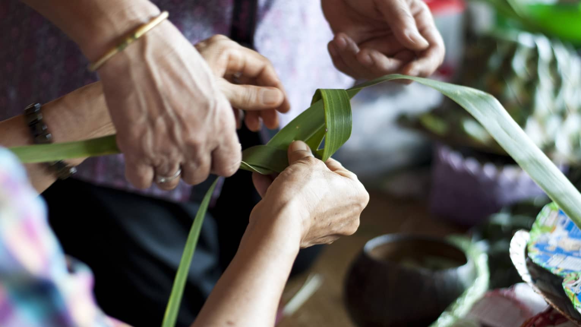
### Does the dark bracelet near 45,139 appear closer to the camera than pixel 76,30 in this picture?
No.

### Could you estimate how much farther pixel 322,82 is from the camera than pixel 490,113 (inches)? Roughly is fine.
About 9 in.

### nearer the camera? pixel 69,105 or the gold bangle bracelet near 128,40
The gold bangle bracelet near 128,40.

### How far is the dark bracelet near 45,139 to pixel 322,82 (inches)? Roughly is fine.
About 12 in.

